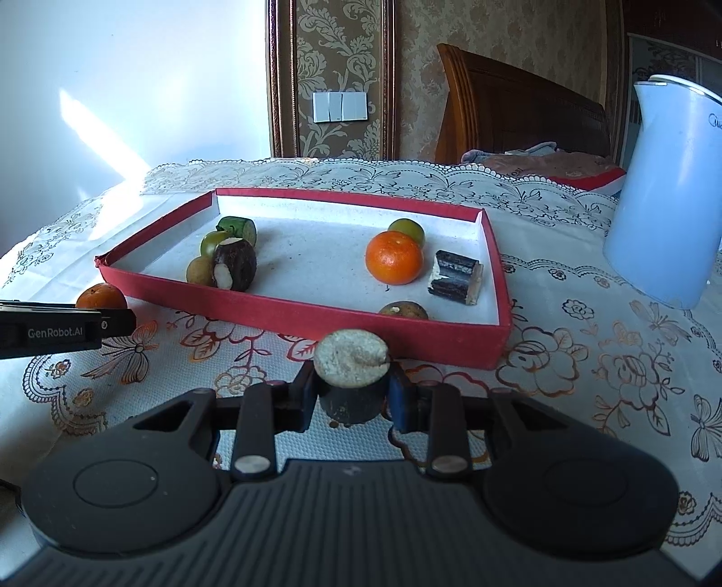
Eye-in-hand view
Weighing the point at column 337, row 111 against the dark cut stub at pixel column 351, row 380 for camera distance, the nearer is the dark cut stub at pixel column 351, row 380.
The nearer to the camera, of the point at column 224, row 77 and the point at column 344, row 256, is the point at column 344, row 256.
A string stretched from the point at column 520, row 310 to the dark cut stub at pixel column 351, row 380 would measure 7 in.
Comparing the point at column 546, row 216 with the point at column 473, row 89, the object at greater depth is the point at column 473, row 89.
